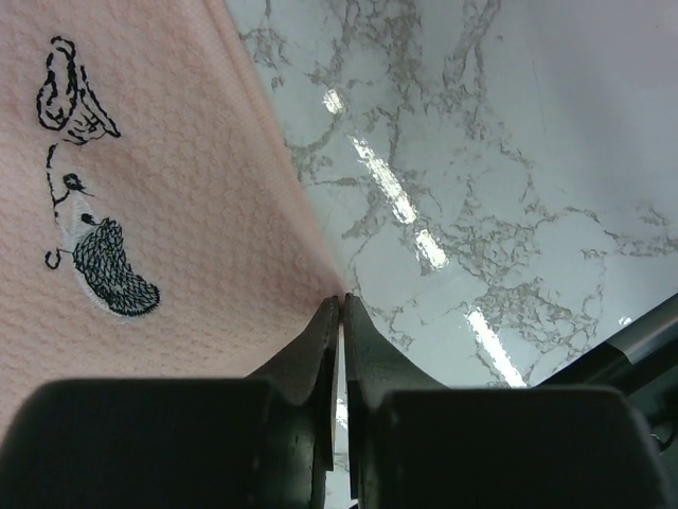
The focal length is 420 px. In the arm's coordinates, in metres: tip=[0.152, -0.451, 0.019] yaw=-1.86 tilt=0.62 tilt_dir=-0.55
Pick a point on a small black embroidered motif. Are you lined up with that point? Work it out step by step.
Small black embroidered motif: pixel (67, 103)
Spot straight below the gripper: (337, 301)
Gap right in the image ≈ -0.080 m
Gap up in the image ≈ 0.070 m
Image right, in the arm's axes = (cos(yaw), sin(yaw)) = (cos(-1.86), sin(-1.86)) = (-0.285, -0.958)
Image up, in the arm's axes = (-sin(yaw), cos(yaw)) = (0.958, -0.285)
Move = gap right · image right + gap up · image up = -0.080 · (-0.285, -0.958) + 0.070 · (0.958, -0.285) = (0.090, 0.057) m
Target = tip + move = (0.152, -0.451) + (0.090, 0.057) = (0.242, -0.394) m
Distance to move = √(0.090² + 0.057²) = 0.107 m
Lined up (within 0.02 m)? 0.107 ≥ 0.02, so no
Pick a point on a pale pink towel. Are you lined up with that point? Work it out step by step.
Pale pink towel: pixel (165, 133)
Spot straight below the gripper: (337, 301)
Gap right in the image ≈ -0.054 m
Gap up in the image ≈ 0.061 m
Image right, in the arm's axes = (cos(yaw), sin(yaw)) = (cos(-1.86), sin(-1.86)) = (-0.285, -0.958)
Image up, in the arm's axes = (-sin(yaw), cos(yaw)) = (0.958, -0.285)
Move = gap right · image right + gap up · image up = -0.054 · (-0.285, -0.958) + 0.061 · (0.958, -0.285) = (0.074, 0.034) m
Target = tip + move = (0.152, -0.451) + (0.074, 0.034) = (0.226, -0.417) m
Distance to move = √(0.074² + 0.034²) = 0.081 m
Lined up (within 0.02 m)? 0.081 ≥ 0.02, so no
